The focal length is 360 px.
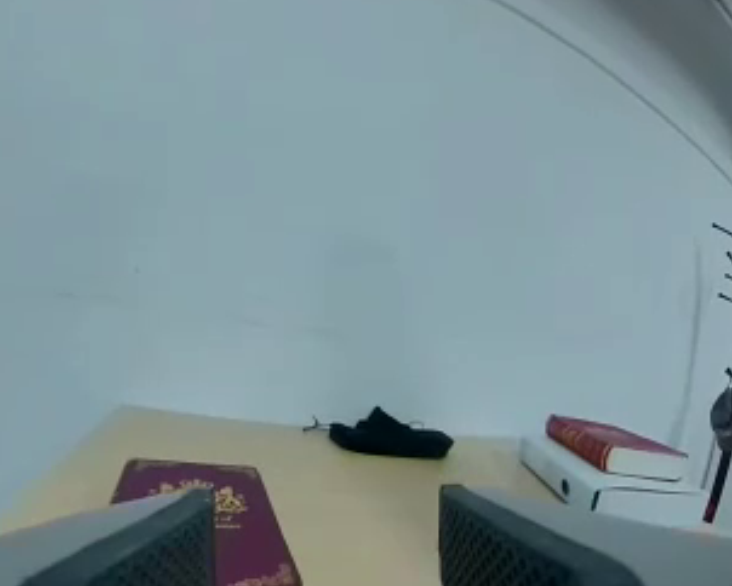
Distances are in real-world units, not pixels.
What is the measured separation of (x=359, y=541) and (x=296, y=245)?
58.0 centimetres

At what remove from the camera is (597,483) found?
473 millimetres

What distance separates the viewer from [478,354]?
3.041ft

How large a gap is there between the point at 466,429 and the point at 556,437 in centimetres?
25.2

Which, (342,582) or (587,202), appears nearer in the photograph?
(342,582)

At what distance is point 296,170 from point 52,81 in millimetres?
607

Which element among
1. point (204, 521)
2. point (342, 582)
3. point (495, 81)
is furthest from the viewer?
point (495, 81)

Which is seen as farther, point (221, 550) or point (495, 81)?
point (495, 81)

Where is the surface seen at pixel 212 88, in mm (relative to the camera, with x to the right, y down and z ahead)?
(-332, -462, 718)

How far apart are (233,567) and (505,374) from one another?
879mm

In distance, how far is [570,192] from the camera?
1.079m

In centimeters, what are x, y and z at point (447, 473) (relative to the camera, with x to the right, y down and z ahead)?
(15.3, 32.8, 62.3)

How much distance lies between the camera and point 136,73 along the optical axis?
0.659m

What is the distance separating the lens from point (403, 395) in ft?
2.784

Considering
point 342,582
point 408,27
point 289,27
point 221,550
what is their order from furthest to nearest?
point 408,27
point 289,27
point 342,582
point 221,550

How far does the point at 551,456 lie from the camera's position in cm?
61.6

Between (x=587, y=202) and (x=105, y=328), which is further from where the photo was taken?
(x=587, y=202)

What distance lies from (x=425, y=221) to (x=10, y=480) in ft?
3.698

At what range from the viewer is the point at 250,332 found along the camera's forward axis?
0.731 meters

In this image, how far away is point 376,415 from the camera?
0.812 m

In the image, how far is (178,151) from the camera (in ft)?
2.265

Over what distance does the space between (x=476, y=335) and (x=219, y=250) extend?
0.651 meters

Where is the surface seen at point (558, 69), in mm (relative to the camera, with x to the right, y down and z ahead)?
(675, -776, 1109)
